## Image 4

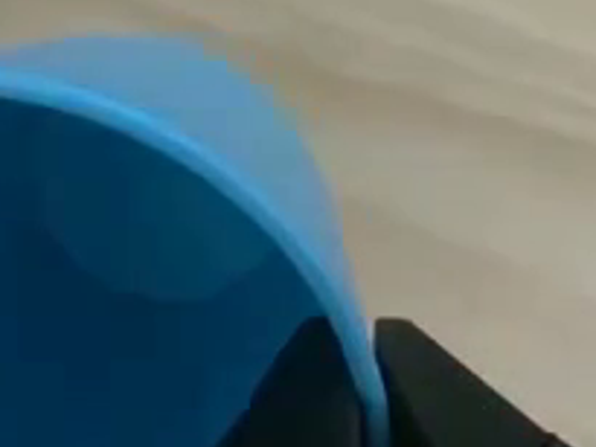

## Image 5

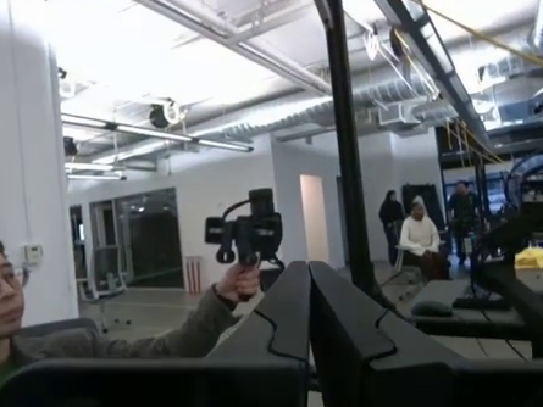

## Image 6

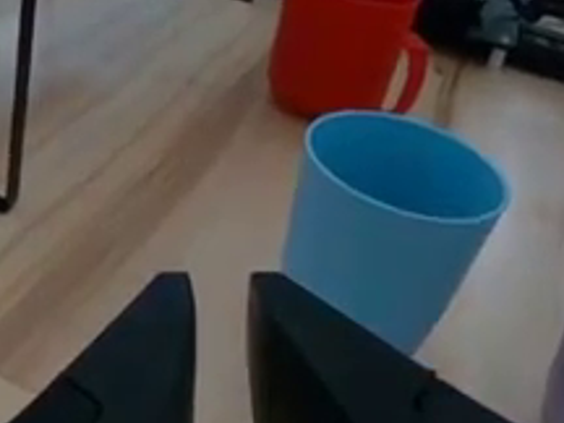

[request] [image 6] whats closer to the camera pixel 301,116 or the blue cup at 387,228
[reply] The blue cup at 387,228
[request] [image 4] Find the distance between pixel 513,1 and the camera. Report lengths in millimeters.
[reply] Around 218mm
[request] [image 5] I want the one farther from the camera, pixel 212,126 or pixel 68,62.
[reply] Pixel 212,126
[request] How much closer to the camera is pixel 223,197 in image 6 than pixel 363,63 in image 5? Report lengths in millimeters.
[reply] 3787mm
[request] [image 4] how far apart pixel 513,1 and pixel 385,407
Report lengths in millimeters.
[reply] Around 155mm
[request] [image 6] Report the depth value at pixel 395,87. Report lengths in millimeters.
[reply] Around 632mm
